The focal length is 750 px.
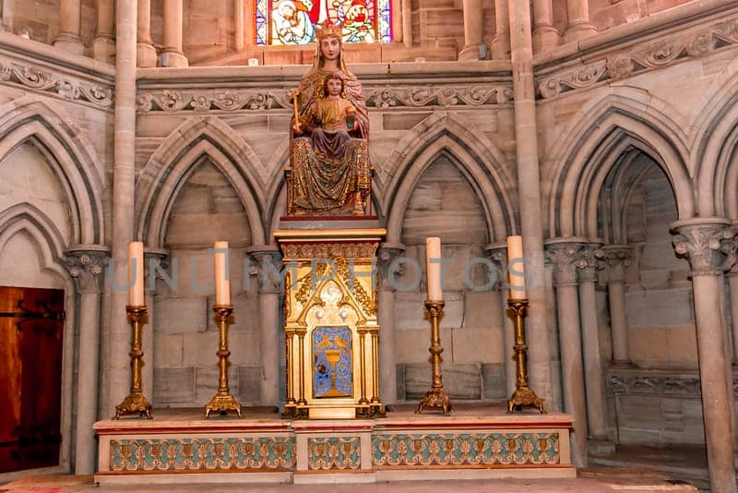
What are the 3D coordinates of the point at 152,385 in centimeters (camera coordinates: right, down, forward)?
(-224, 143, 755)

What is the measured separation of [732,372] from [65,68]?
6872mm

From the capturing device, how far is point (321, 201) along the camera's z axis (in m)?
5.45

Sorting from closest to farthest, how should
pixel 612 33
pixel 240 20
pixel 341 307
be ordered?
pixel 341 307, pixel 612 33, pixel 240 20

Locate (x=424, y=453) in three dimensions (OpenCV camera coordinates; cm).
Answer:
(35, 137, 495)

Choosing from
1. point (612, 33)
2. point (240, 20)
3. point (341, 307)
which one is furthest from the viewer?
point (240, 20)

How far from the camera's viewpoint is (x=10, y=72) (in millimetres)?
6697

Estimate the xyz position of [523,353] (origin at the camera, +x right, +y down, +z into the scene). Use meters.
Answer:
(1.06, 0.75, 5.31)

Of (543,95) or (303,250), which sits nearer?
(303,250)

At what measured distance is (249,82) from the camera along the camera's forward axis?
7664 mm

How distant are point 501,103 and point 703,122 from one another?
1.95 m

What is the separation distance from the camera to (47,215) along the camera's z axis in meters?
7.09

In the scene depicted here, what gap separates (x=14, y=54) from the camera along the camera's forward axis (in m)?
6.74

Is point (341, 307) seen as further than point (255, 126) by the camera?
No

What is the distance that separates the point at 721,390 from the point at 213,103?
534 cm

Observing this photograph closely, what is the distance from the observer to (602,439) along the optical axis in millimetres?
7352

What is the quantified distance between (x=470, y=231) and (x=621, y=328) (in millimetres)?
2021

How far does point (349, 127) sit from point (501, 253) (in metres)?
2.80

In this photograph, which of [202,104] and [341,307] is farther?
[202,104]

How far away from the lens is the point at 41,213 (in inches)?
277

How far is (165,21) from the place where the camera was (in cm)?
824

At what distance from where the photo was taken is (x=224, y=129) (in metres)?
7.57

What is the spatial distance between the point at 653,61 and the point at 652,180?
174 cm
